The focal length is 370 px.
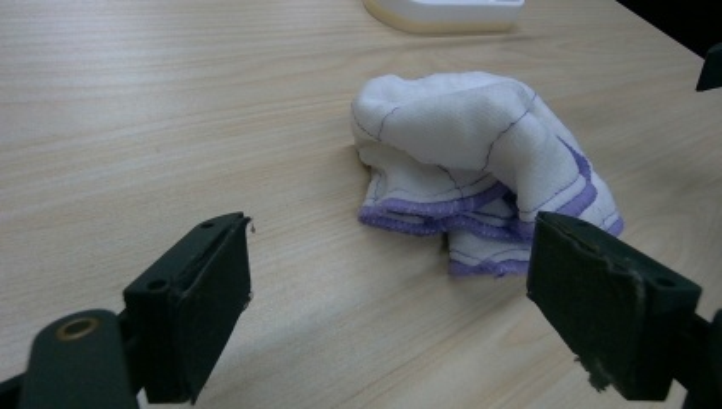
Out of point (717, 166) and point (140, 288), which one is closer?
point (140, 288)

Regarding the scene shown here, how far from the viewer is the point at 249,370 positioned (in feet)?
0.40

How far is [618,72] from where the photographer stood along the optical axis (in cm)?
37.9

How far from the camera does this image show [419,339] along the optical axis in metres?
0.14

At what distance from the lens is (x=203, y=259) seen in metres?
0.07

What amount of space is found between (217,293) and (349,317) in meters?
0.08

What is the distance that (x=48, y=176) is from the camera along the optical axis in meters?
0.14

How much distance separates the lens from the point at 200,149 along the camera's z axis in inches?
6.72

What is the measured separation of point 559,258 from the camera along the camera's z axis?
79mm

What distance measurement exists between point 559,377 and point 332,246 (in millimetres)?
109

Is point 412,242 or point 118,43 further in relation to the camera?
point 118,43

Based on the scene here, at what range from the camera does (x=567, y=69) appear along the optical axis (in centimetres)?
34.7

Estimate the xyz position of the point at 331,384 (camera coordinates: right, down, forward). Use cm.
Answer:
(-1.0, 6.1, 12.6)

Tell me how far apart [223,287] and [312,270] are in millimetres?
73

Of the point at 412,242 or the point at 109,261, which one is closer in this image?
the point at 109,261

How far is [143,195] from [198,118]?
0.05 metres

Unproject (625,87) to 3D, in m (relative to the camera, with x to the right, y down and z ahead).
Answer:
(0.260, -0.115, 0.360)
